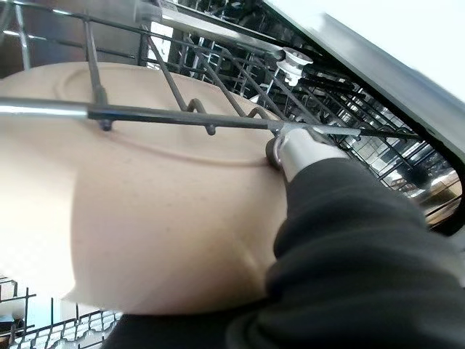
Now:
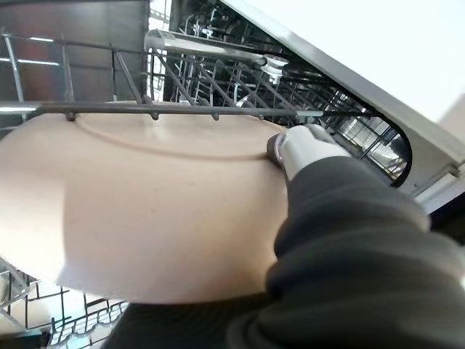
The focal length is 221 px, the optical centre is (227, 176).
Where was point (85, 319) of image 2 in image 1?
[49, 331]
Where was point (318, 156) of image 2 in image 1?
on the gripper
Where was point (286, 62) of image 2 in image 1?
[309, 61]
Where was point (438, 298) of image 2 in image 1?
on the gripper
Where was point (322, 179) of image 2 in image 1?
on the gripper
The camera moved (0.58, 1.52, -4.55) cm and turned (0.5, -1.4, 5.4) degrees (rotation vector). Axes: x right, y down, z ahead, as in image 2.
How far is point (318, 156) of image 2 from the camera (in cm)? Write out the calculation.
In image 1: it moves with the camera, so can't triangulate
Estimated depth ~ 7.7 cm
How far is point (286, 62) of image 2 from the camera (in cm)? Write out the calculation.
In image 1: (309, 61)
Lens distortion: small
Corrected for the turn = (309, 61) rotated by (-0.5, 1.4, -5.4) degrees = (304, 55)
Parallax in x = 304 - 286 = 18 px
Pixels from centre = 304 - 227 = 77 px
Depth = (focal length * move right - pixels from centre * move ahead) / parallax = (221 * 0.58 - 77 * (-4.55)) / 18 = (128.18 - (-350.35)) / 18 = 478.53 / 18 = 26.6 cm
